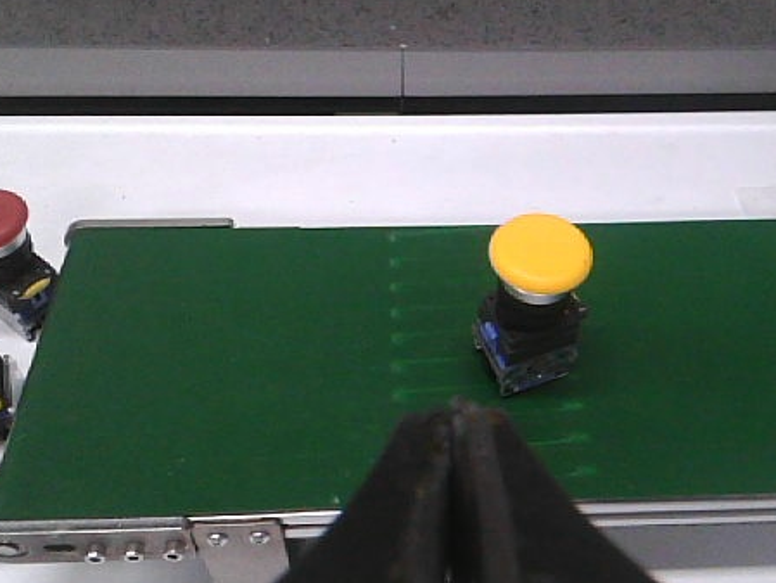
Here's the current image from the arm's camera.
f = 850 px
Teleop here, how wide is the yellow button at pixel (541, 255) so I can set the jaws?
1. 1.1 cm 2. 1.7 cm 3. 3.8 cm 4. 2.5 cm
3
